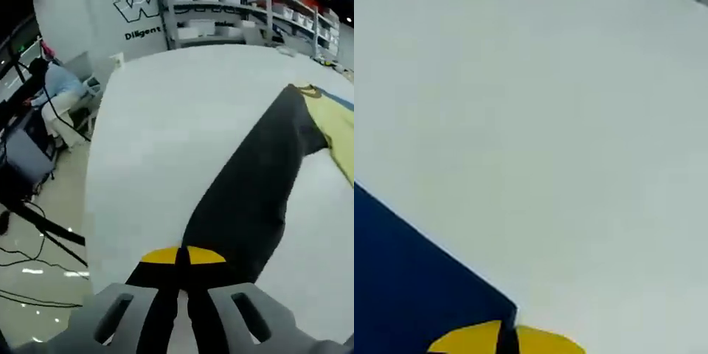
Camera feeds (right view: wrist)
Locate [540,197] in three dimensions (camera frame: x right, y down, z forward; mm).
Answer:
(6, 12, 175)

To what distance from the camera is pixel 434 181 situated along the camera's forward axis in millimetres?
171

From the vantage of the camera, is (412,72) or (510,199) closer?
(510,199)

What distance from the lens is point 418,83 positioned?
0.227 m

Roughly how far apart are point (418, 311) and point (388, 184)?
0.273 ft

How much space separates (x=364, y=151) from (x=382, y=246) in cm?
7.9

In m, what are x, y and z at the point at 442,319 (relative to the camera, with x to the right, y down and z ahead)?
(-0.037, 0.061, 0.113)

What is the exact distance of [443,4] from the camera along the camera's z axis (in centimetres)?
34.6

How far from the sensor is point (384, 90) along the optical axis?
0.714 feet

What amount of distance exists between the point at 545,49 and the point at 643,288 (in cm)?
24.1

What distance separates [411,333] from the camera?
107mm

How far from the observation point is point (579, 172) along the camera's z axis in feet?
0.628

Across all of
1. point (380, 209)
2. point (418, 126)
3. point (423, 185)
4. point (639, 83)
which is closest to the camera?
point (380, 209)

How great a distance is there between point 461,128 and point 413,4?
276 mm

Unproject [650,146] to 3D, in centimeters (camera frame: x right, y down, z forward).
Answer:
(9.4, -2.4, 22.0)

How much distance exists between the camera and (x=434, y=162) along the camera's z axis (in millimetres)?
180

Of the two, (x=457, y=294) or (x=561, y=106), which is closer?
(x=457, y=294)

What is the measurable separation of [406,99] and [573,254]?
16.7cm

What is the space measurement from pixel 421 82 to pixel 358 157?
8.9 cm

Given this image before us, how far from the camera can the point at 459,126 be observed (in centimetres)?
20.2

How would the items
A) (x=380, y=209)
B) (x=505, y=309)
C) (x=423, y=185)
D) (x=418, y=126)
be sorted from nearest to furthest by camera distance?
1. (x=505, y=309)
2. (x=380, y=209)
3. (x=423, y=185)
4. (x=418, y=126)

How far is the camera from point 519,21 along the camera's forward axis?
1.076ft

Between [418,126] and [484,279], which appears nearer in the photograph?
[484,279]
